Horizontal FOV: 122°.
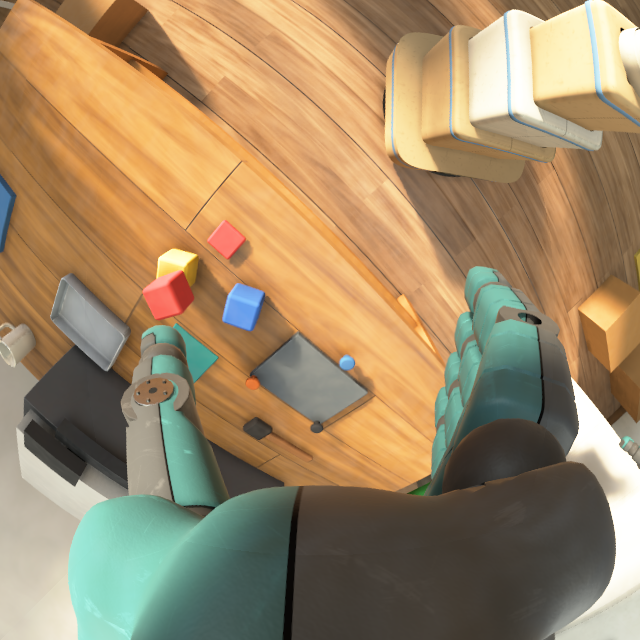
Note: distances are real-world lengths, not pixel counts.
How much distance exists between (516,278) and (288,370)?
4.128ft

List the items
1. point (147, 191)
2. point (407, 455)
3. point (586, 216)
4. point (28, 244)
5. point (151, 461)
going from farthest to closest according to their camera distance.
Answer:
point (586, 216)
point (407, 455)
point (28, 244)
point (147, 191)
point (151, 461)

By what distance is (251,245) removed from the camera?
1.381 ft

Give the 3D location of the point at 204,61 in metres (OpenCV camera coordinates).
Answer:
(-0.452, -1.011, 0.801)

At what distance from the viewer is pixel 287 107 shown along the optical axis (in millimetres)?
916

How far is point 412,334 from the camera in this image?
0.49m

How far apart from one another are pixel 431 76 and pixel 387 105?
25.5 cm

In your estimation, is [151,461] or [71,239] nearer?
[151,461]

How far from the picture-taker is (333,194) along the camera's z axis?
108.1 centimetres

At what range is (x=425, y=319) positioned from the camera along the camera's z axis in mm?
1335

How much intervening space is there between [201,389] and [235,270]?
269 mm

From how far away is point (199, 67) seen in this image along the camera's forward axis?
0.81 meters

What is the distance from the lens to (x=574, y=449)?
1.12 metres

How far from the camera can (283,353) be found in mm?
497

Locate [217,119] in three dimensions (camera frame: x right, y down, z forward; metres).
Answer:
(-0.395, -0.773, 0.929)

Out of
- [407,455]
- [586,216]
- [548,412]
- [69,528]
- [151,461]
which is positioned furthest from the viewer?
[586,216]

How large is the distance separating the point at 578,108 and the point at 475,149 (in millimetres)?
459

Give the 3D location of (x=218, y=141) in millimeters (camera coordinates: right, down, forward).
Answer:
(-140, -246, 347)

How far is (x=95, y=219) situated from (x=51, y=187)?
0.14m

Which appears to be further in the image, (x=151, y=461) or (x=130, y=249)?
(x=130, y=249)

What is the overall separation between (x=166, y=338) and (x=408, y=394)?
1.629 ft

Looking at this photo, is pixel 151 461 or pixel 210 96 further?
pixel 210 96

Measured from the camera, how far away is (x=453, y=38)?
0.44m
